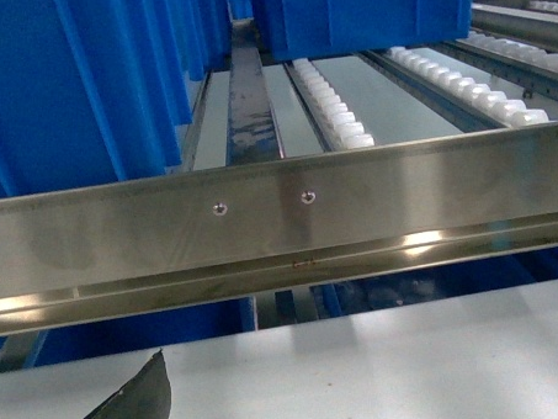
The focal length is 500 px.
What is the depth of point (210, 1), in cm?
69.6
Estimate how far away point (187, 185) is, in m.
0.296
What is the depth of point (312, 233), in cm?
32.9
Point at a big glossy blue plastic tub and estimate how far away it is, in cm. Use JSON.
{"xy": [312, 12], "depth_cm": 71.9}
